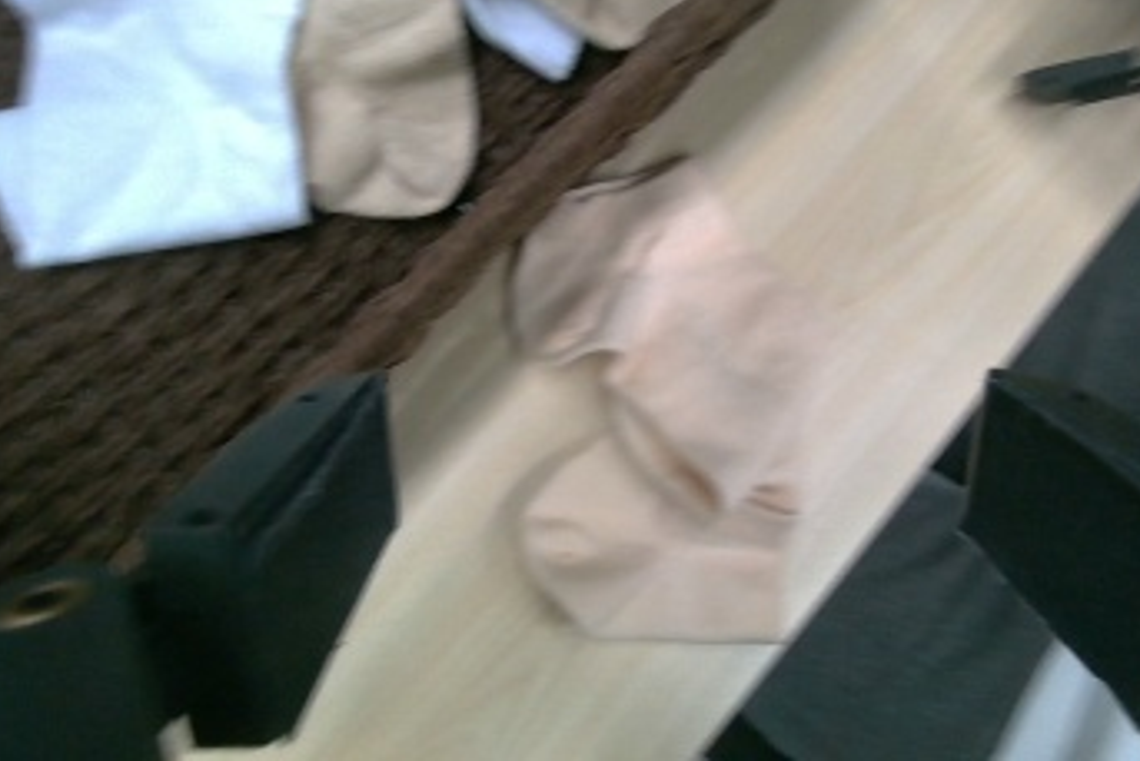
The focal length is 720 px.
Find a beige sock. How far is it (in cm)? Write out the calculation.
Location: (383, 74)
Opposite edges: (300, 91), (473, 91)
Apparent size = 473 - 300 = 173 px
True size ≈ 5.4 cm
Distance from the camera = focal length · true size / apparent size = 720 · 5.4 / 173 = 22.5 cm
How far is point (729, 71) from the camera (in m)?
0.278
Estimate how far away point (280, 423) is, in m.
0.080
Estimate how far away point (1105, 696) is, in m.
0.363
